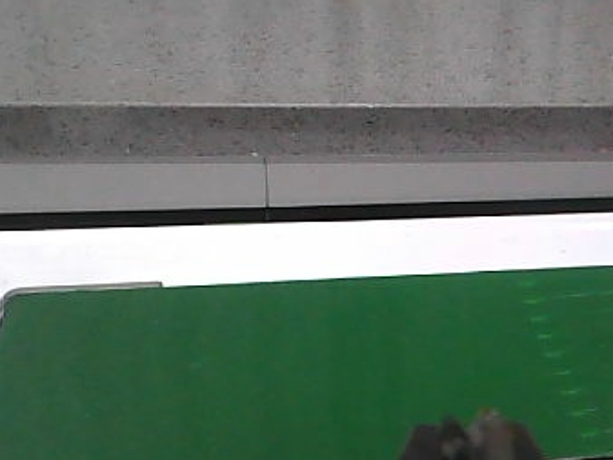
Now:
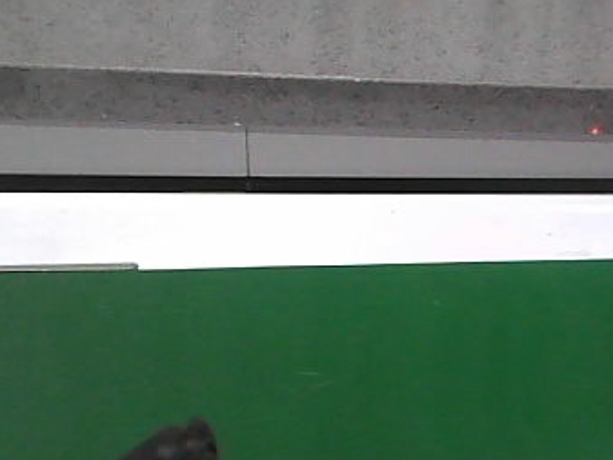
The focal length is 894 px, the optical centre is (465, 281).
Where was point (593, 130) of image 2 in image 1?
[602, 148]
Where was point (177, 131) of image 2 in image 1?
[197, 163]
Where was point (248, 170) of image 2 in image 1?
[266, 200]
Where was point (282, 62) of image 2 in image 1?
[297, 93]
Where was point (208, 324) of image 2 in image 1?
[229, 336]
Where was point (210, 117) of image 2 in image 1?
[228, 148]
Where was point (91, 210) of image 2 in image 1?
[116, 242]
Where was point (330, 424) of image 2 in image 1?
[349, 425]
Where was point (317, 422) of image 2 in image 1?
[337, 424]
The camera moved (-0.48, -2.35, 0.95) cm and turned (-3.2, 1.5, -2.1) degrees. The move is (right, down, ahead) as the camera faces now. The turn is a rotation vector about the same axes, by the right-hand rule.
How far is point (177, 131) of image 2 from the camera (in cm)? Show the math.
Match in image 1: (197, 163)
Lens distortion: small
Without the rotation = (197, 163) rotated by (3.2, -1.5, 2.1) degrees = (174, 100)
Shift in y = 100 - 131 = -31 px
Pixels from centre = 100 - 281 = -181 px
Depth = (focal length * move down - pixels from centre * move ahead) / shift = (894 * (-2.35) - (-181) * 0.95) / (-31) = (-2100.9 - (-171.95)) / (-31) = -1928.95 / (-31) = 62.2 cm
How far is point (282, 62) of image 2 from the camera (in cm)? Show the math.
Match in image 1: (297, 93)
Lens distortion: small
Without the rotation = (297, 93) rotated by (3.2, -1.5, 2.1) degrees = (278, 32)
Shift in y = 32 - 62 = -30 px
Pixels from centre = 32 - 281 = -249 px
Depth = (focal length * move down - pixels from centre * move ahead) / shift = (894 * (-2.35) - (-249) * 0.95) / (-30) = (-2100.9 - (-236.55)) / (-30) = -1864.35 / (-30) = 62.1 cm
